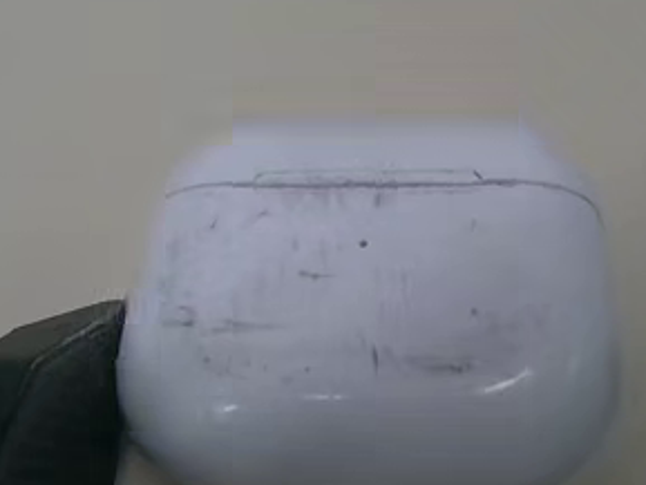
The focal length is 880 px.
case position in the image: (372, 322)
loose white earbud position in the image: Not in this picture.
